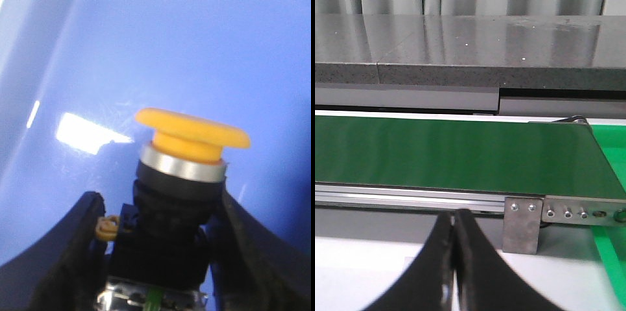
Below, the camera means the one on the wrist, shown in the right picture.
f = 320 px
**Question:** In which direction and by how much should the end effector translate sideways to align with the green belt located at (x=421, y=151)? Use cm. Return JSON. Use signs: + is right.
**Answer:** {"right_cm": -3.5}

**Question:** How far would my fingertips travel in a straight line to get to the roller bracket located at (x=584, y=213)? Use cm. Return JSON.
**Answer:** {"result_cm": 19.8}

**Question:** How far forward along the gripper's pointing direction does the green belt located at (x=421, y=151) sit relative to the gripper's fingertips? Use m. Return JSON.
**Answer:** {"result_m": 0.234}

